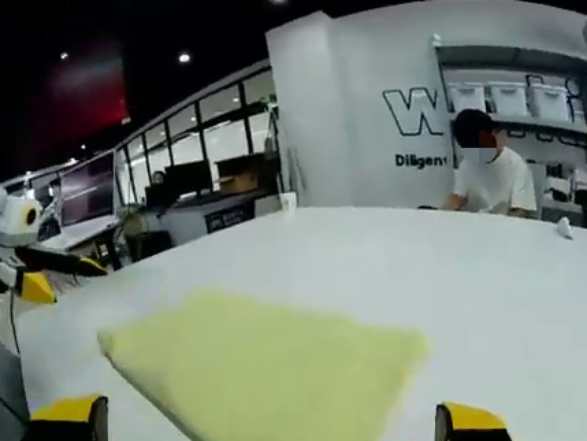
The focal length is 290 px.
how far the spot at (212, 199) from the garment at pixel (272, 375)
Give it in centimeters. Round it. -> My estimate is 263 centimeters.
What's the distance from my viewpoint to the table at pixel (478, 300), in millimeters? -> Looks like 352 millimeters.
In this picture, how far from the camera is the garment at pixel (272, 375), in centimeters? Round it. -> 25 centimeters or so.
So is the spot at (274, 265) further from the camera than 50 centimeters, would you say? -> Yes.
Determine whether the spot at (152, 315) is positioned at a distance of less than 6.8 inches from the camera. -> No.
